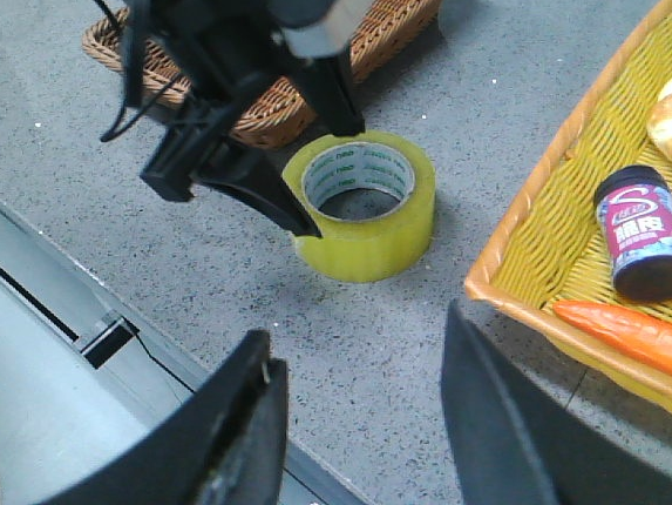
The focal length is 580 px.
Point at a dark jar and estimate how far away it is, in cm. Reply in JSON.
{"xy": [656, 269], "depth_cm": 34.2}
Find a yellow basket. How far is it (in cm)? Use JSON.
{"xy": [544, 255], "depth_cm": 37.0}
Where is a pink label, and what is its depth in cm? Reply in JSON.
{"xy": [636, 214], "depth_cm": 36.2}
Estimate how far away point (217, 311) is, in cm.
39.9
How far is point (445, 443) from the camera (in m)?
0.33
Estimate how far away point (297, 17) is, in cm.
22.1
